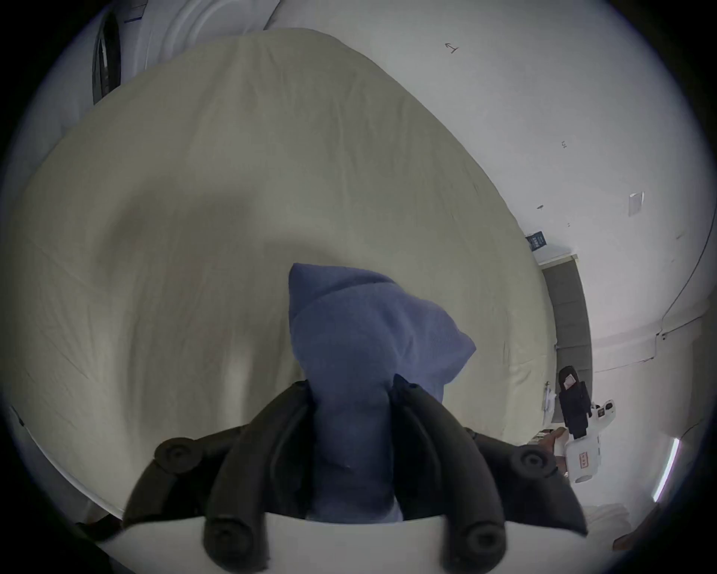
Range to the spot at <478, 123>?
630 millimetres
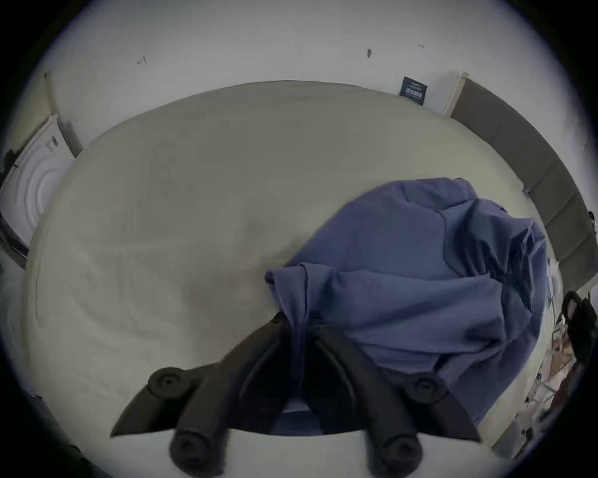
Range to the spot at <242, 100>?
338 millimetres
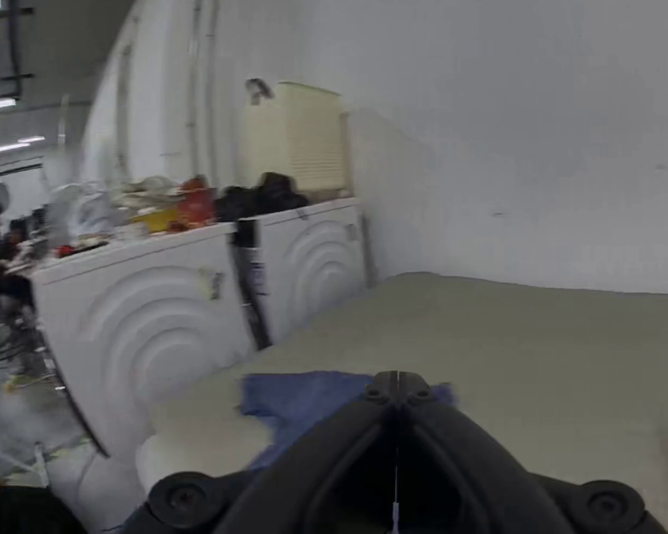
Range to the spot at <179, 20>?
1307 millimetres
